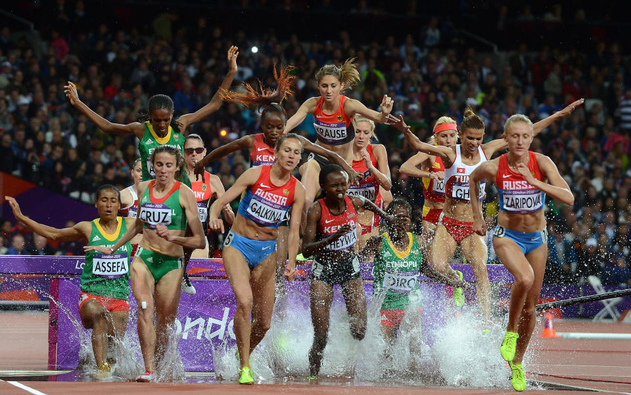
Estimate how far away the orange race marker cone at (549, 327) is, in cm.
2578.1
